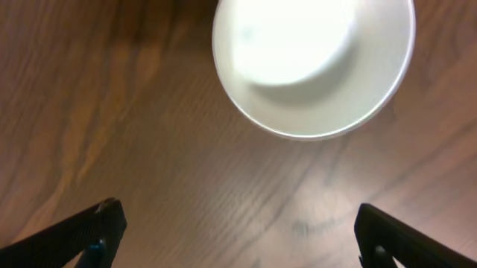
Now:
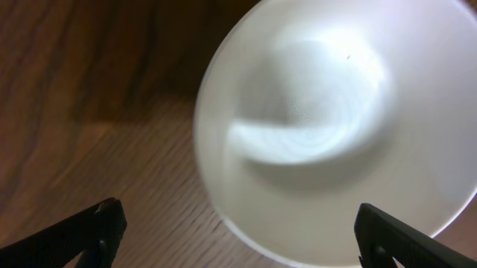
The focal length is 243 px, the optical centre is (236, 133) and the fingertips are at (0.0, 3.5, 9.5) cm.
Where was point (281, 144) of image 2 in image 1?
[278, 69]
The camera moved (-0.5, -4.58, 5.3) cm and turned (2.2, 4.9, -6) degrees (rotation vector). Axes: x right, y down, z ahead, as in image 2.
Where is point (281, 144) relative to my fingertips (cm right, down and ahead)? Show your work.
Same point in image 1: (278, 69)
Lens distortion: small
Without the rotation = (278, 69) rotated by (-2.2, -4.9, 6) degrees = (262, 83)
Parallax in y = 83 − 144 = -61 px
Pixels from centre = 83 − 133 = -50 px
Depth = (focal length × move down − pixels from centre × move ahead) / parallax = (243 × (-4.58) − (-50) × 5.3) / (-61) = (-1112.94 − (-265)) / (-61) = -847.94 / (-61) = 13.9 cm
Right of the camera = (x − centre x) × depth / focal length = (281 − 236) × 13.9 / 243 = 2.6 cm
Down from the camera = (y − centre y) × depth / focal length = (144 − 133) × 13.9 / 243 = 0.6 cm
From the fingertips = (right, down, depth) − fingertips = (2.6, 0.6, 13.9) − (0.0, 3.5, 9.5) = (2.6, -2.9, 4.4) cm
If I closed now, would that point be between the fingertips? no
